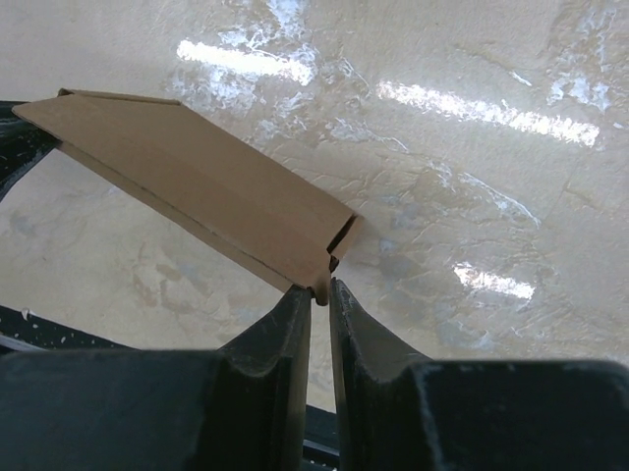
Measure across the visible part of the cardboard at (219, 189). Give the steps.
Physical span ≈ 14.1 cm
Opposite edges: (60, 91), (337, 262)
Span in pixels = √((337 - 60)² + (262 - 91)²) = 326 px
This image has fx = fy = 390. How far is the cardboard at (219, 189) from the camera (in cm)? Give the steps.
Distance = focal length × physical span / span in pixels = 390 × 14.1 / 326 = 16.9 cm
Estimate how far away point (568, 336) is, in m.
0.220
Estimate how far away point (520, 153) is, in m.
0.204
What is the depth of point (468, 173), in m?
0.211
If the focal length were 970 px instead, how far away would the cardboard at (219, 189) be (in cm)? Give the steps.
Distance = focal length × physical span / span in pixels = 970 × 14.1 / 326 = 42.0 cm
